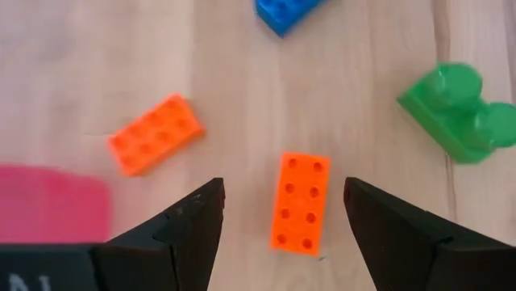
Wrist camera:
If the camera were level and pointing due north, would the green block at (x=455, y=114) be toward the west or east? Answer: east
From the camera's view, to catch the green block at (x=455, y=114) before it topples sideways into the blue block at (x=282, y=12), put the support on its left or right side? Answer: left
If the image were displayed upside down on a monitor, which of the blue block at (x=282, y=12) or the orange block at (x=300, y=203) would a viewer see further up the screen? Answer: the orange block
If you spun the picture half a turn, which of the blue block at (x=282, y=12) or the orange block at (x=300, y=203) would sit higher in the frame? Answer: the orange block
